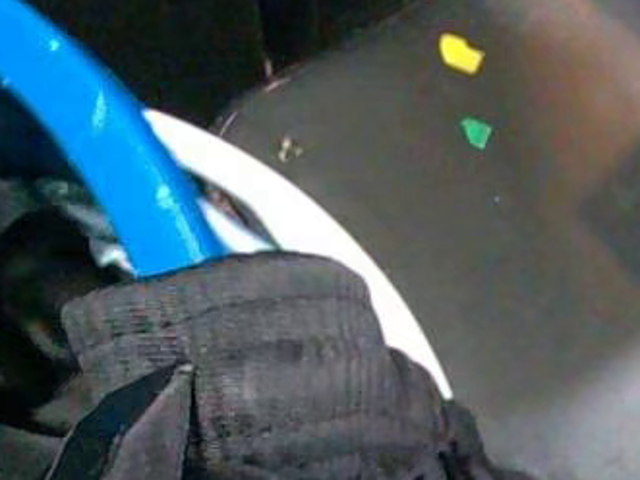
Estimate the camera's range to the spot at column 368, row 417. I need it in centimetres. 13.1 centimetres.
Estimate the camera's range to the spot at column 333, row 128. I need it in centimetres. 46.9 centimetres.
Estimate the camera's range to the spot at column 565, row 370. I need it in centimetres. 40.4 centimetres.
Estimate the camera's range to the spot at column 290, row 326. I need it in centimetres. 12.7 centimetres.
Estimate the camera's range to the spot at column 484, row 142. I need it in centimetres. 45.9 centimetres.
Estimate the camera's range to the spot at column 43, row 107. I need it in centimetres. 15.0 centimetres.
